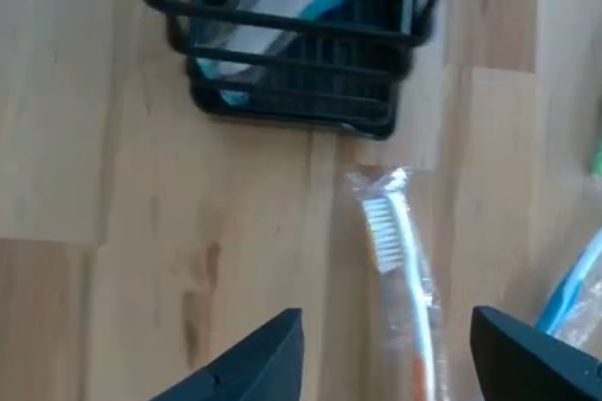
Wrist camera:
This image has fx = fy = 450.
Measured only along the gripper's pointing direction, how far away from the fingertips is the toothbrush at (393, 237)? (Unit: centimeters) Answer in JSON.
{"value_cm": 7.2}

